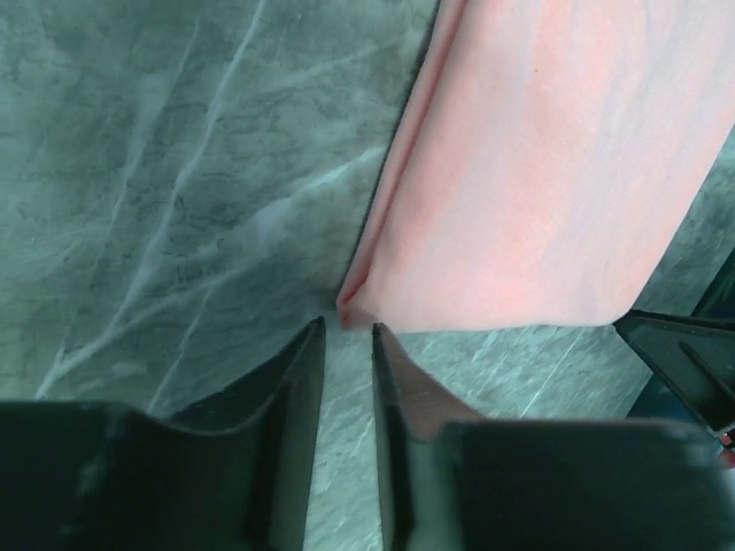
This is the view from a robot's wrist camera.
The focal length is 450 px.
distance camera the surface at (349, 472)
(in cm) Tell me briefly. In this image, the depth of the surface at (349, 472) is roughly 21.8 cm.
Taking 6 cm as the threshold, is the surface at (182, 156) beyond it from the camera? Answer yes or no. Yes.
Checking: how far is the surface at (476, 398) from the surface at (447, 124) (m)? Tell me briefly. distance from the surface at (476, 398) to the surface at (447, 124) is roughly 0.175 m
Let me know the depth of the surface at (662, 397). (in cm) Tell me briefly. In camera coordinates, the surface at (662, 397) has a depth of 49.0 cm.
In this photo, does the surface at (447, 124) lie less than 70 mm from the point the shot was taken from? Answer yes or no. No.
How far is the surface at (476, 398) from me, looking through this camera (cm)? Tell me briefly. Looking through the camera, the surface at (476, 398) is about 26.0 cm away.
